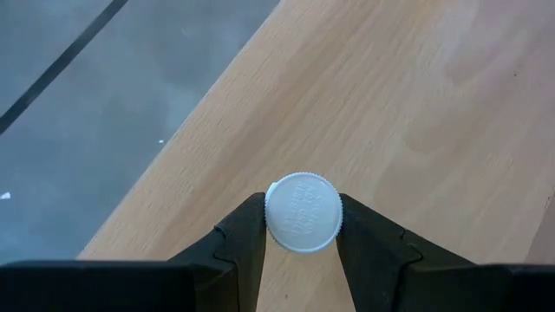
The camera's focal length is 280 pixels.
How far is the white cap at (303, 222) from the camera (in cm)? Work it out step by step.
Physical span ≈ 2.7 cm
Edges: (303, 172), (303, 252)
Apparent span = 252 - 172 = 80 px
Distance from the camera = focal length · physical span / apparent span = 280 · 2.7 / 80 = 9.4 cm
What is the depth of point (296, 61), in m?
0.177
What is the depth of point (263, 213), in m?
0.090
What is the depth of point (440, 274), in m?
0.050
